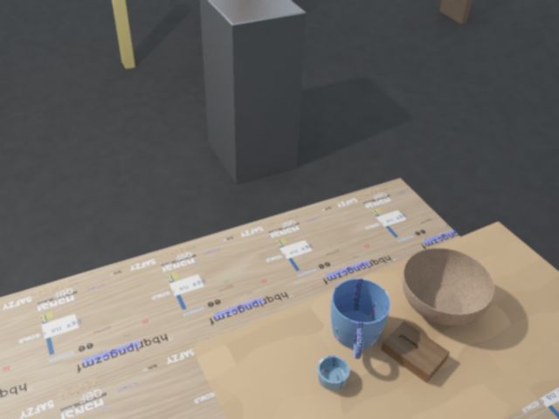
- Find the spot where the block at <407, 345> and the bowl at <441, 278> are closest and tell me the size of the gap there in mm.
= 25
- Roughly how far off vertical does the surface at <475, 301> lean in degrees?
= 44
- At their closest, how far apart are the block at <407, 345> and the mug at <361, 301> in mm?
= 11
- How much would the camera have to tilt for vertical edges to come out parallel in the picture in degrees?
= 41
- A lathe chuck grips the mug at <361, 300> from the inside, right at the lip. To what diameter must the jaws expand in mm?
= 90
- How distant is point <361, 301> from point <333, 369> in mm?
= 135
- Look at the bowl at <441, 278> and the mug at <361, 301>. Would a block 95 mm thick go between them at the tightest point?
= no
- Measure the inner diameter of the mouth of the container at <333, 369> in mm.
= 43
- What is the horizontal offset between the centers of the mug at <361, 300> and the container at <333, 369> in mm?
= 104
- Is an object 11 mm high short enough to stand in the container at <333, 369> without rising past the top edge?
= yes
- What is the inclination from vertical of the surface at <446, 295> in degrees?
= 89
